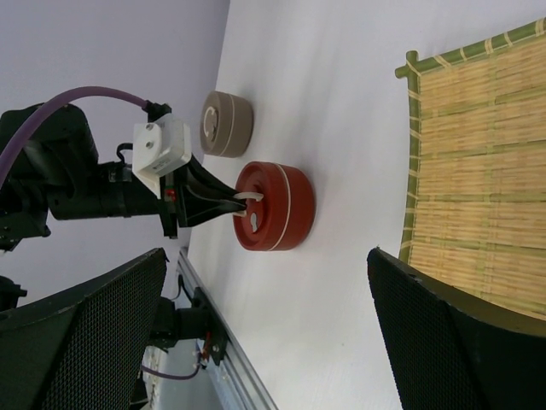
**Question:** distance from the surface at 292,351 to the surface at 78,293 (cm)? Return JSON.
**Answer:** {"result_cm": 39.1}

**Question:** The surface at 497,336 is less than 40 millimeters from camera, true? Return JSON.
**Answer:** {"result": false}

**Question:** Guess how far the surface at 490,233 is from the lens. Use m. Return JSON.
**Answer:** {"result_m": 0.230}

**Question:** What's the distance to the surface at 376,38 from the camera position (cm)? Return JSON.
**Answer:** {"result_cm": 34.7}

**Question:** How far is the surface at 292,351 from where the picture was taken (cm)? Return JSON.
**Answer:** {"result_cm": 43.7}

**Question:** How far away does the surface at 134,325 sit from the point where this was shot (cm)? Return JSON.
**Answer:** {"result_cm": 11.4}

